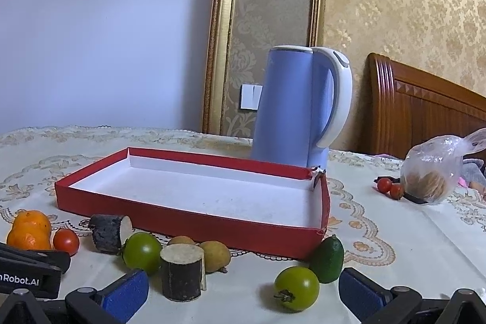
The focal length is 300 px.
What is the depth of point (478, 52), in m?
1.060
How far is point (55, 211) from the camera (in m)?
0.312
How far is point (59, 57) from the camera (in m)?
0.904
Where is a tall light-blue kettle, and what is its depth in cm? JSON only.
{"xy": [307, 85], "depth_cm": 46.3}
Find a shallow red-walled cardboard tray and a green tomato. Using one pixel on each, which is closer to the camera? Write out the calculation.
Shallow red-walled cardboard tray: at (259, 207), depth: about 37.6 cm
Green tomato: at (297, 285), depth: about 20.2 cm
Comparison: 20.2 < 37.6
Answer: green tomato
